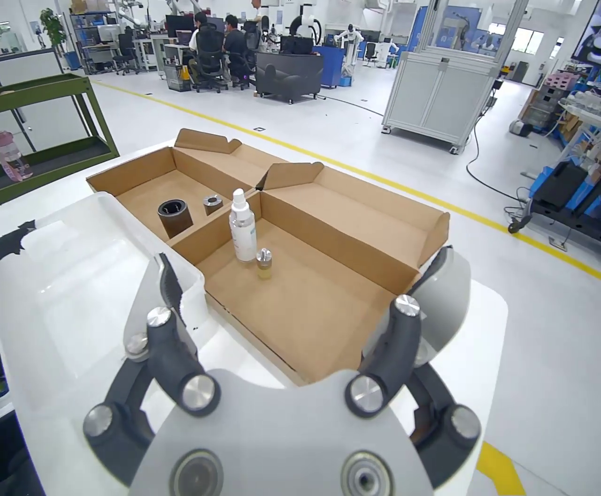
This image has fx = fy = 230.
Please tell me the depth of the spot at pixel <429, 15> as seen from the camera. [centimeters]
Looks like 182.8 cm.
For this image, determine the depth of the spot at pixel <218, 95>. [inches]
It's 135.5 in away.
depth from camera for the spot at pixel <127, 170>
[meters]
The camera is 0.527 m from the spot at pixel <127, 170>.
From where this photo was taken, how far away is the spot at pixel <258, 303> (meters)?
The depth is 0.349 m.
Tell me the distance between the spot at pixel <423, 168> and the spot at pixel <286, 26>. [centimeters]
~306.5 cm
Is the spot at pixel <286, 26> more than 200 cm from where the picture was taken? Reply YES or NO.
YES
